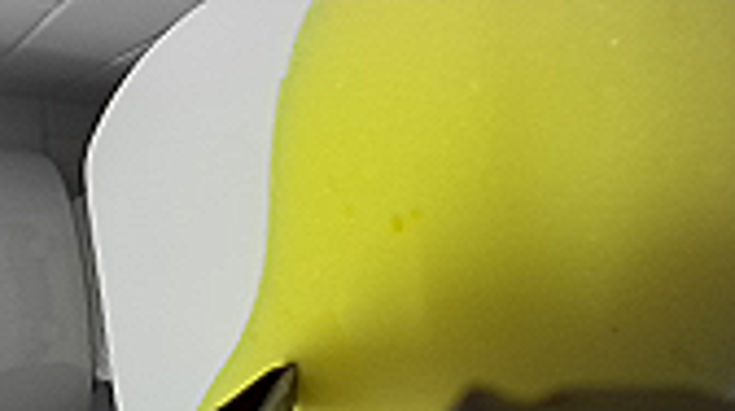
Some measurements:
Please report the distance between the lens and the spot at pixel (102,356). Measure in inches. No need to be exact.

14 in

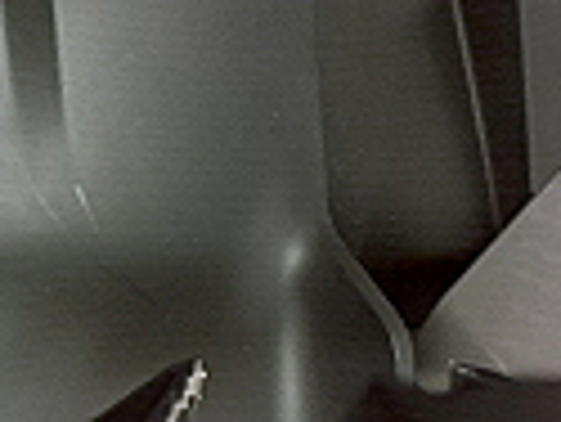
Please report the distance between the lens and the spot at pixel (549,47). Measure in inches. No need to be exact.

13 in

